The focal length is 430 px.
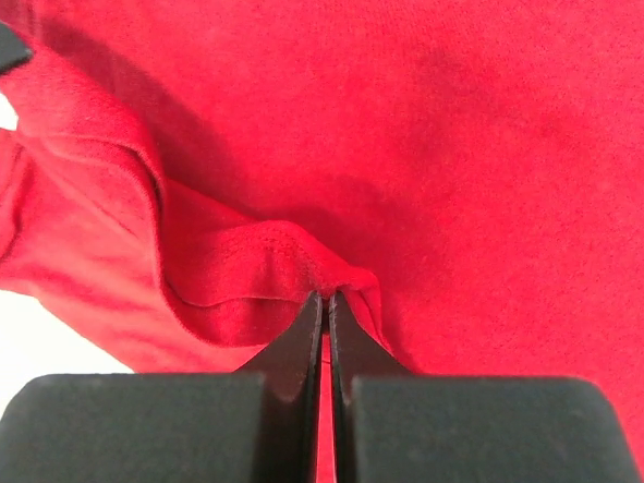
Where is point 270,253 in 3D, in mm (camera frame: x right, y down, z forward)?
(-21, 5, 176)

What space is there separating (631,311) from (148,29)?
0.778 ft

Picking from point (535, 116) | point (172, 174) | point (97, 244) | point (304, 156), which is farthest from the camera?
point (97, 244)

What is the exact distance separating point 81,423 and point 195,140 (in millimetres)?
188

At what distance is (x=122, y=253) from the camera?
9.33 inches

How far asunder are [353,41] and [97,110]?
9.9cm

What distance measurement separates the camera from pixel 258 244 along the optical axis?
17.8 cm

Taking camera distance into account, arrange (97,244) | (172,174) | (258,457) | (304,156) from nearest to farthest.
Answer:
(258,457), (304,156), (172,174), (97,244)

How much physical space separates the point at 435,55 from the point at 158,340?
204 millimetres

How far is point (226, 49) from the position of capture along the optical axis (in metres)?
0.188

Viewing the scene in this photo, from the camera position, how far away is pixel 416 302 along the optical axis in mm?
189

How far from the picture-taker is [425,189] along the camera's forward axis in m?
0.175

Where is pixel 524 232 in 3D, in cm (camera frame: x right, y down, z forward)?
(8.0, -0.3, 16.7)

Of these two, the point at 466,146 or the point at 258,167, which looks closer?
the point at 466,146

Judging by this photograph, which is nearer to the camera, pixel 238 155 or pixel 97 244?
pixel 238 155

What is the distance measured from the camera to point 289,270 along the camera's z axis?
0.566ft

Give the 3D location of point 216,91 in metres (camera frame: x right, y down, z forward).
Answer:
(-0.048, -0.068, 0.195)

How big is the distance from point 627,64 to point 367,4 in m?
0.094

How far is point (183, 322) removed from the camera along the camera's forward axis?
18.2 centimetres

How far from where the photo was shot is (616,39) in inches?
5.57

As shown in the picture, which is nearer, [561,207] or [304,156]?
[561,207]

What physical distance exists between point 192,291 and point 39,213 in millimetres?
132

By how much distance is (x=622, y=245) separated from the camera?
156mm
